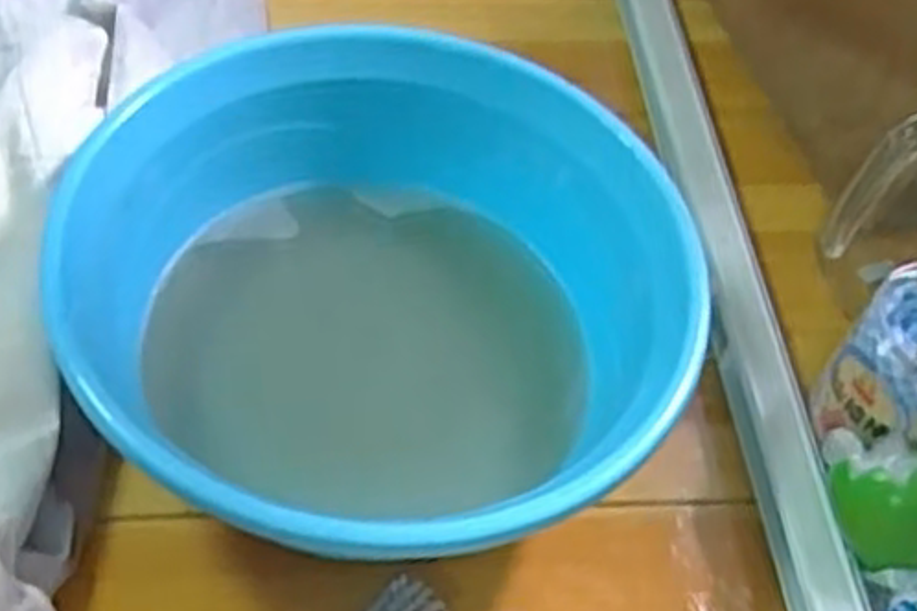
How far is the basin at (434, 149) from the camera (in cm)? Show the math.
Edges: (39, 299), (712, 304)
True span ≈ 40.1 cm
Span in the image = √((712 - 39)² + (304 - 299)²) = 673 px
Focal length ≈ 1230 px
Depth = focal length × true span / span in the image = 1230 × 40.1 / 673 = 73.3 cm
